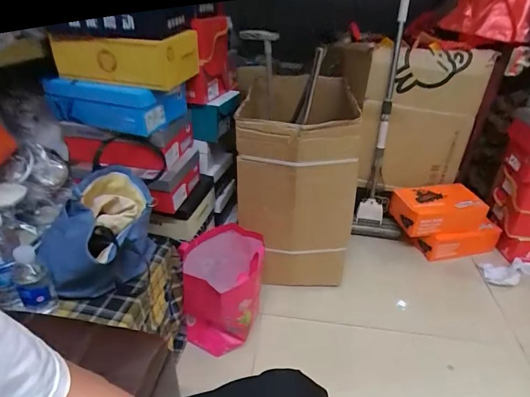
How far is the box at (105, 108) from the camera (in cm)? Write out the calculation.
Opposite edges: (44, 97), (187, 109)
True span ≈ 41.0 cm
Span in the image = √((187 - 44)² + (109 - 97)²) = 144 px
Focal length ≈ 350 px
Depth = focal length · true span / span in the image = 350 · 41.0 / 144 = 99.7 cm
